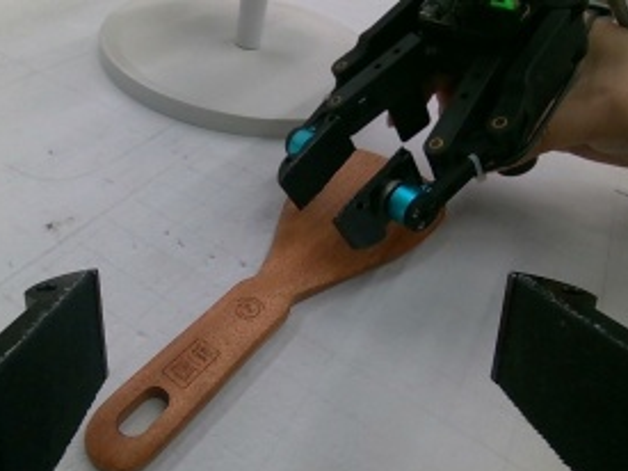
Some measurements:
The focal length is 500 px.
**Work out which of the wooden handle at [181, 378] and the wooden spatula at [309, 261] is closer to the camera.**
The wooden handle.

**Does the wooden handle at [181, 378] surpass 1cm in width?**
Yes.

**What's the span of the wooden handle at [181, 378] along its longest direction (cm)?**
10cm.

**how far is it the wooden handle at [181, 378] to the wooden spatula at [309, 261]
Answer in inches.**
3in.

